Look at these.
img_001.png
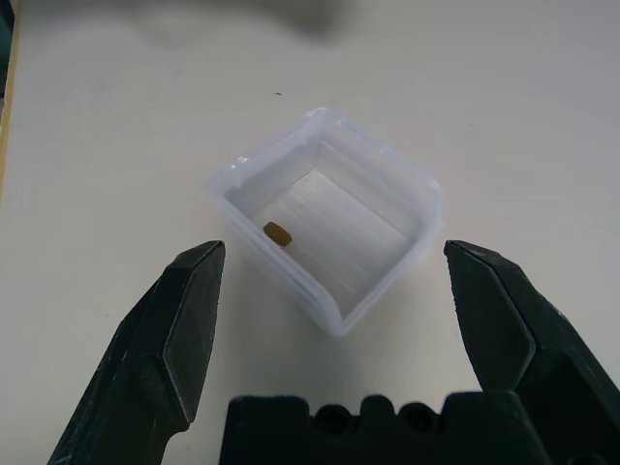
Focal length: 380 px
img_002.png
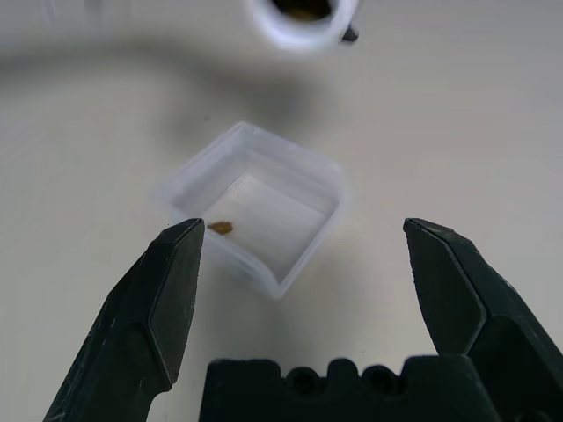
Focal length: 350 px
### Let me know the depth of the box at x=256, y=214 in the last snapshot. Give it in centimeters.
27.5 centimeters

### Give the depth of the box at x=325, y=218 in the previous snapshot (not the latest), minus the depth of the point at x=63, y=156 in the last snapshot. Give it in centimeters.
-6.1 centimeters

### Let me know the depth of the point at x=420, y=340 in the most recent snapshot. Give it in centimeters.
21.0 centimeters

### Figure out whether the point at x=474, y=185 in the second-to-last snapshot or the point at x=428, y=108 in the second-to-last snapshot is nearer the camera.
The point at x=474, y=185 in the second-to-last snapshot

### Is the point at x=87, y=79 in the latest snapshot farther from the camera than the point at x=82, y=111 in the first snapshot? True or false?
True

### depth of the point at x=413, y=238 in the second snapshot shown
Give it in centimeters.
11.7 centimeters

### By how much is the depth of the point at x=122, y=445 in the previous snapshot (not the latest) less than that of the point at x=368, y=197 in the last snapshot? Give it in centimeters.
22.2 centimeters

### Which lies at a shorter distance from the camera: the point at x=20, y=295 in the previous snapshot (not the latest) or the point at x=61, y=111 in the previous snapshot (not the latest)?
The point at x=20, y=295 in the previous snapshot (not the latest)

